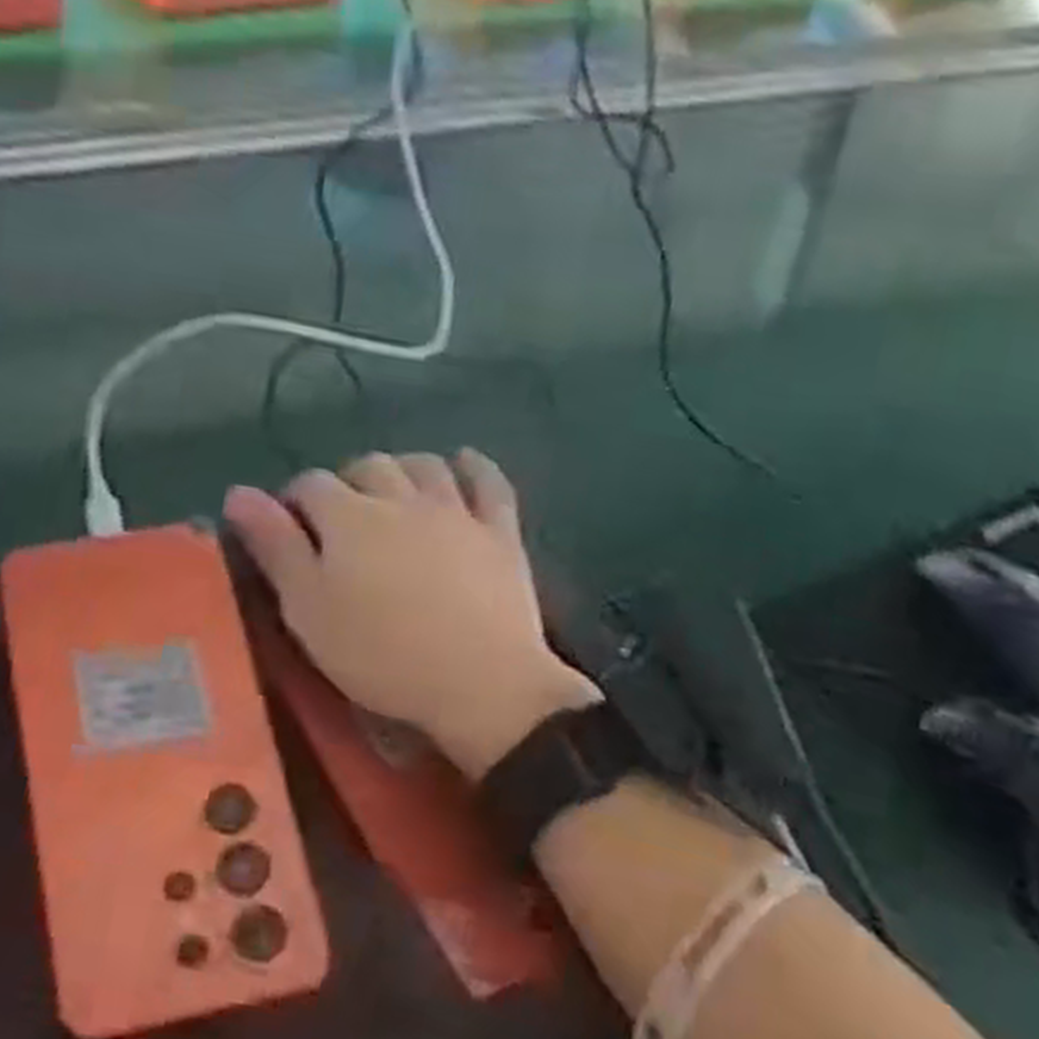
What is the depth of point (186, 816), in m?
0.426
